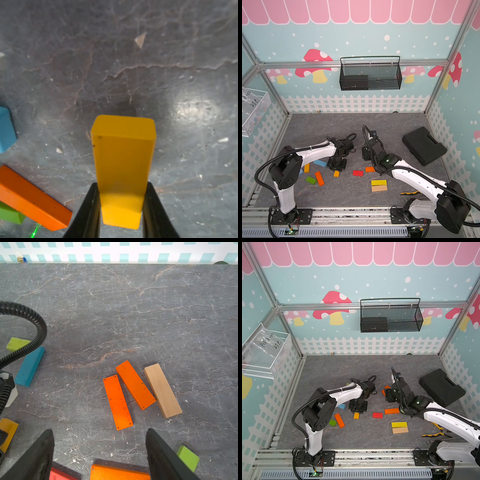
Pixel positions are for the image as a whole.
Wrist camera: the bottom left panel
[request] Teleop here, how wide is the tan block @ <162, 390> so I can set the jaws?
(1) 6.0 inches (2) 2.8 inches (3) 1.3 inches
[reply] 3
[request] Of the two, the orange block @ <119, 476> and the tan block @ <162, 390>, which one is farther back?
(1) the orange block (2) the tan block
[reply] 2
